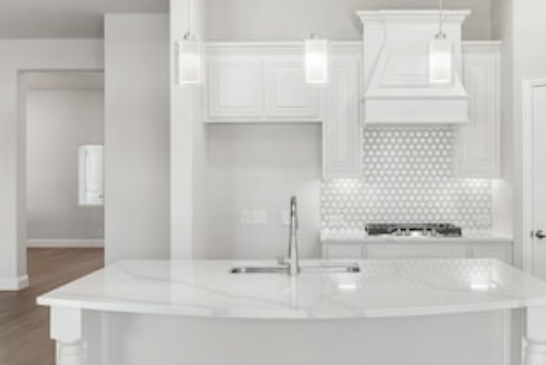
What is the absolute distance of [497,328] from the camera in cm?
261

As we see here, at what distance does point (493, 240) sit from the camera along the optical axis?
4411 mm

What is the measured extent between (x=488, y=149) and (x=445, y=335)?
2441 millimetres

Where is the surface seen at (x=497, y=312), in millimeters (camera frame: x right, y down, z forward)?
(960, 555, 2595)

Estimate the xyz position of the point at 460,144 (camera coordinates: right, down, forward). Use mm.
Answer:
(1469, -299, 4724)

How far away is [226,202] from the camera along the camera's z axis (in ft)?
17.2

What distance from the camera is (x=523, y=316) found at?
2.52 m

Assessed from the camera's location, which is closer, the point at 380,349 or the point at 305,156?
the point at 380,349

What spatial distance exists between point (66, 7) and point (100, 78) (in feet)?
15.0

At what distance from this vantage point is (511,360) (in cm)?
260

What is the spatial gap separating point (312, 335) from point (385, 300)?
56 centimetres

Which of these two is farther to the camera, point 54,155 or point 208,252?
point 54,155

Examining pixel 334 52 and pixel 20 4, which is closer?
pixel 334 52

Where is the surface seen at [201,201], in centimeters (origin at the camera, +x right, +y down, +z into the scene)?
(-54, 14, 479)

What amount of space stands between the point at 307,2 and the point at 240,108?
1103mm

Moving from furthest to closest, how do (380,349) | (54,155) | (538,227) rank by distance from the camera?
(54,155)
(538,227)
(380,349)

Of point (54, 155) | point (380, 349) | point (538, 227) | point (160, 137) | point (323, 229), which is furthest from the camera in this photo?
point (54, 155)

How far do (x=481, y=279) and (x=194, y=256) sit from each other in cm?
243

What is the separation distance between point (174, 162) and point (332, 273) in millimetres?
2026

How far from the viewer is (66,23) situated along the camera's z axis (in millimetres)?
6362

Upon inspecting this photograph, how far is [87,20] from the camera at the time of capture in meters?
6.21

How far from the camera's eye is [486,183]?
492 centimetres

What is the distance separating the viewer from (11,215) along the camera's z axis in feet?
23.4
